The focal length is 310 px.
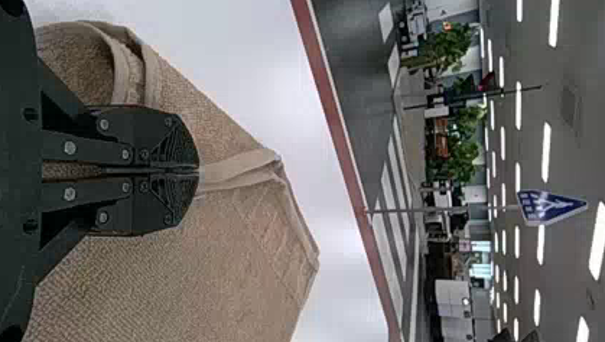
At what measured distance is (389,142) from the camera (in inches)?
215.66

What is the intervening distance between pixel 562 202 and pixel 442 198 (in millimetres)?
5611

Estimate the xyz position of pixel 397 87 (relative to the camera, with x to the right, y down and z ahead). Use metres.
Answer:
(2.080, -1.829, 6.804)

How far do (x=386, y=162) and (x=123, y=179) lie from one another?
5.212 m

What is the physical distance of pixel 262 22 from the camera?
0.364 meters

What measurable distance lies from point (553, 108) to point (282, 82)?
6.753m

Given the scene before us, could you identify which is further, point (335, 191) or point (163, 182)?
point (335, 191)

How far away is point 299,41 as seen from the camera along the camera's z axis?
1.479 ft

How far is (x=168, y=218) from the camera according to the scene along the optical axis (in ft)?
0.539

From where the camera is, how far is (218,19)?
11.59 inches

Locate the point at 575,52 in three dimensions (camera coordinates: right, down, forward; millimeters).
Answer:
(3845, -1670, 4352)

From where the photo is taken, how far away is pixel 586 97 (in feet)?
13.491

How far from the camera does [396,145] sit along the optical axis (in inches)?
239.96

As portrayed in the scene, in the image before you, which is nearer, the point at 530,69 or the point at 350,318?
the point at 350,318

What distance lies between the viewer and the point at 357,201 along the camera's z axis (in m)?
3.527

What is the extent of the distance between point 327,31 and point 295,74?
3048mm

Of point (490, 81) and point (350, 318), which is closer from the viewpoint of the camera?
point (350, 318)
